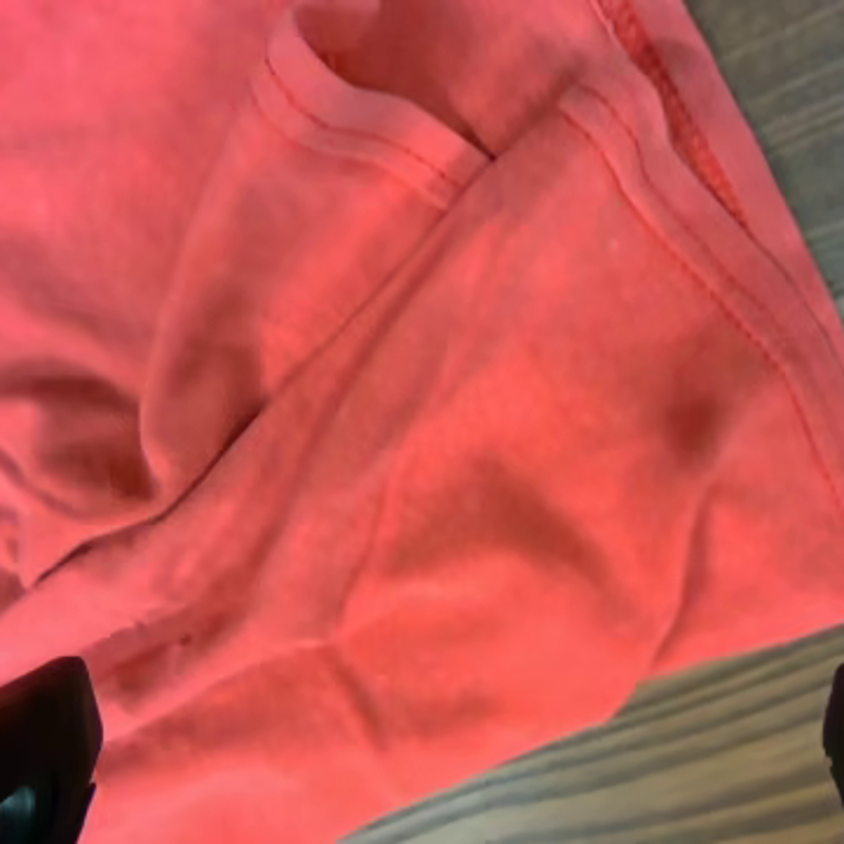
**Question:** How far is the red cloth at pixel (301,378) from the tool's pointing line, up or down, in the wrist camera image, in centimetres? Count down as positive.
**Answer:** -0.5

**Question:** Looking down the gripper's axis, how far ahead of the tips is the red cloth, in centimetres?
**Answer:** 9.6

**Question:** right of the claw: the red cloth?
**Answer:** no

